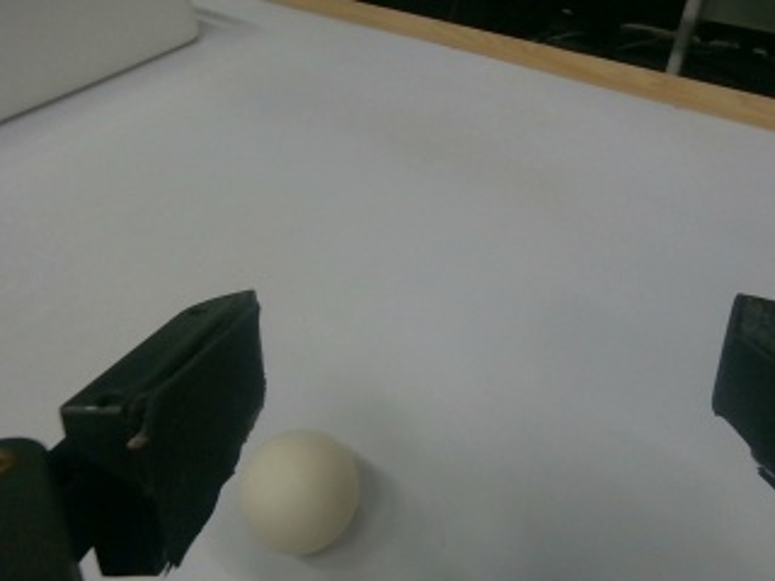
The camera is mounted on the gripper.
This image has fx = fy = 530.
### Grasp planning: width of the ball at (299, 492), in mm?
40 mm

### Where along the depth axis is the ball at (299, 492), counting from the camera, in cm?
16.8 cm

